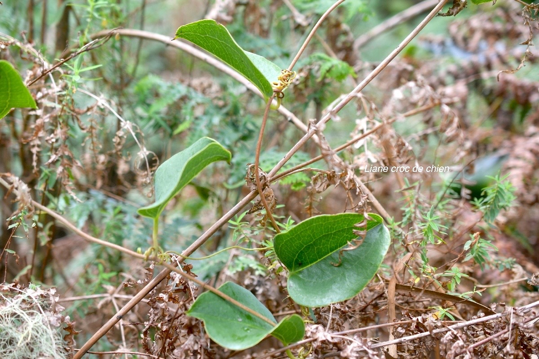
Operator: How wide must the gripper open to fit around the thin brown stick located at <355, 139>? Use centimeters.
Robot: 0.4 cm.
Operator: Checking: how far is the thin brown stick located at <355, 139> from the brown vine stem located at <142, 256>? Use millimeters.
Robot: 194 mm.
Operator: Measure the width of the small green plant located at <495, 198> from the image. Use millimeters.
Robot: 28 mm.
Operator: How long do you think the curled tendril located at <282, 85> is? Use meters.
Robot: 0.028 m.
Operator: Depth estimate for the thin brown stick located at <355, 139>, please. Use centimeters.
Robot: 44.2 cm.
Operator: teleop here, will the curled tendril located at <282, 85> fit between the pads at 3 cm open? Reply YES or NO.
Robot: YES.
